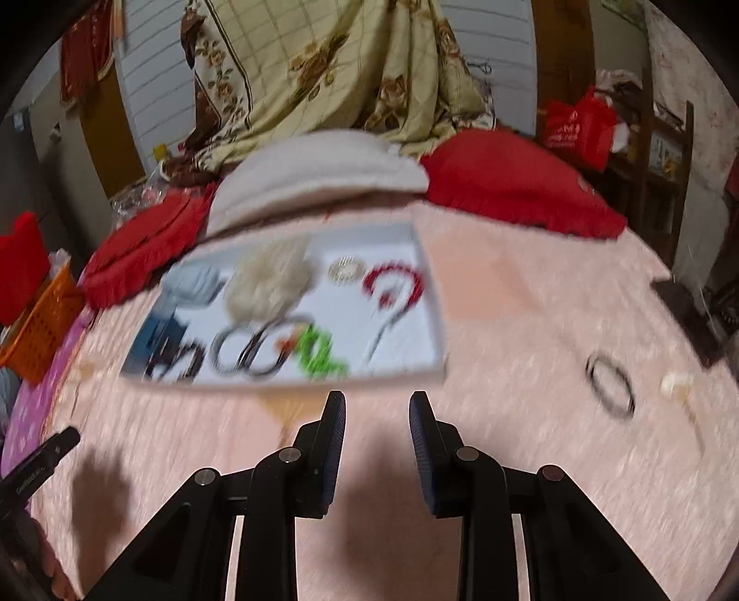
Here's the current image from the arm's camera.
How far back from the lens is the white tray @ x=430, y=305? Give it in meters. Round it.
0.26 m
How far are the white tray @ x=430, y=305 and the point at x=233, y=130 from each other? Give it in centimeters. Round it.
98 cm
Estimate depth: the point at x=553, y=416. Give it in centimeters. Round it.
18 cm
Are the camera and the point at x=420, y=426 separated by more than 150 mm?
No
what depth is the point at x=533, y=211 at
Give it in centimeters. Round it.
35 cm
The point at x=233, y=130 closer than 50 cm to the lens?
No
